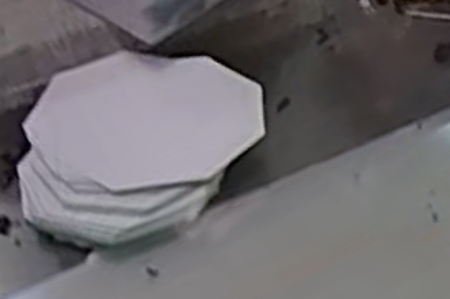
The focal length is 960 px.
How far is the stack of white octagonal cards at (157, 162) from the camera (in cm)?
71.1
